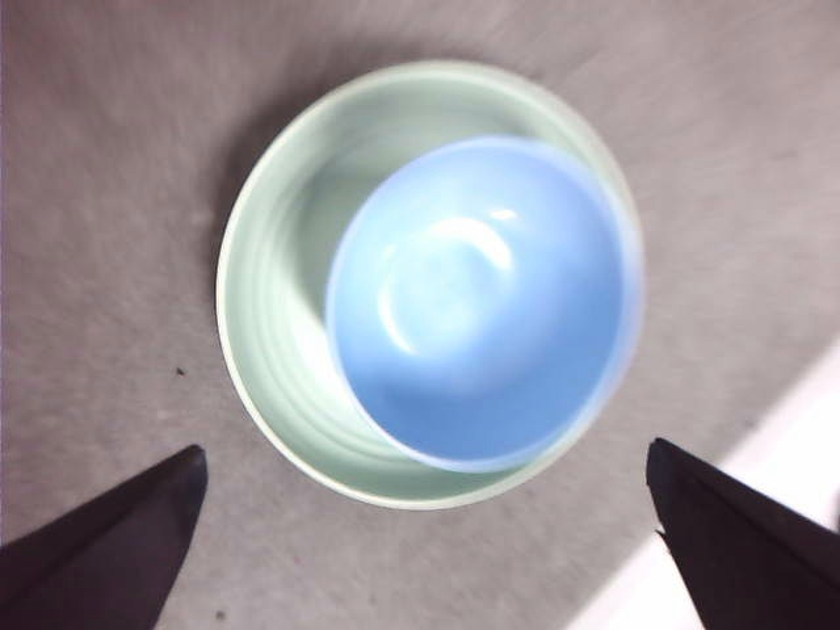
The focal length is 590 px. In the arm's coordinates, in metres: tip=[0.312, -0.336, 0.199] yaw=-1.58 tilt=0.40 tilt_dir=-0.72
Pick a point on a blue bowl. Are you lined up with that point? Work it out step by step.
Blue bowl: at (486, 288)
Where the gripper would land: (352, 371)
Gap right in the picture ≈ 0.073 m
Gap up in the picture ≈ 0.033 m
Picture right, in the arm's axes = (cos(yaw), sin(yaw)) = (cos(-1.58), sin(-1.58)) = (-0.009, -1.000)
Picture up, in the arm's axes = (-sin(yaw), cos(yaw)) = (1.000, -0.009)
Move = gap right × picture right + gap up × picture up = 0.073 × (-0.009, -1.000) + 0.033 × (1.000, -0.009) = (0.032, -0.073) m
Goal = tip + move = (0.312, -0.336) + (0.032, -0.073) = (0.344, -0.409) m
Distance to move = √(0.032² + (-0.073)²) = 0.080 m
Lined up (within 0.02 m)? 0.080 ≥ 0.02, so no
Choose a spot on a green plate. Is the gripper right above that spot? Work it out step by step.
Green plate: at (398, 112)
Where the gripper would land: (352, 371)
Gap right in the picture ≈ 0.027 m
Gap up in the picture ≈ 0.112 m
Picture right, in the arm's axes = (cos(yaw), sin(yaw)) = (cos(-1.58), sin(-1.58)) = (-0.009, -1.000)
Picture up, in the arm's axes = (-sin(yaw), cos(yaw)) = (1.000, -0.009)
Move = gap right × picture right + gap up × picture up = 0.027 × (-0.009, -1.000) + 0.112 × (1.000, -0.009) = (0.112, -0.028) m
Goal = tip + move = (0.312, -0.336) + (0.112, -0.028) = (0.424, -0.364) m
Distance to move = √(0.112² + (-0.028)²) = 0.115 m
Lined up (within 0.02 m)? 0.115 ≥ 0.02, so no
